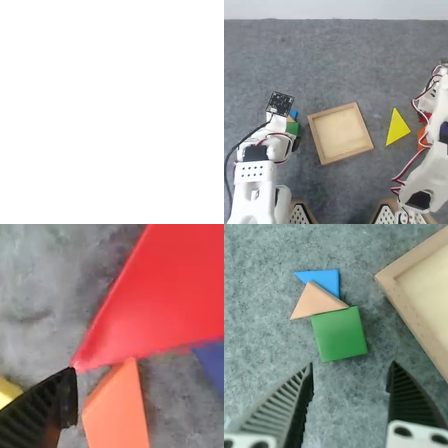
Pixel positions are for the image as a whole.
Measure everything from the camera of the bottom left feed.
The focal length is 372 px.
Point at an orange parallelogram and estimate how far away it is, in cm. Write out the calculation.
Position in the image: (117, 425)
Edges: (84, 431), (145, 421)
Span in pixels = √((145 - 84)² + (431 - 421)²) = 62 px
True span ≈ 2.6 cm
Distance = focal length × true span / span in pixels = 372 × 2.6 / 62 = 15.6 cm
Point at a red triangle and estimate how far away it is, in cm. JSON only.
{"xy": [189, 281], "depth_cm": 12.3}
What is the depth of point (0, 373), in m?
0.151
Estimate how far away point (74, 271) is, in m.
0.130
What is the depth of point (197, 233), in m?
0.116
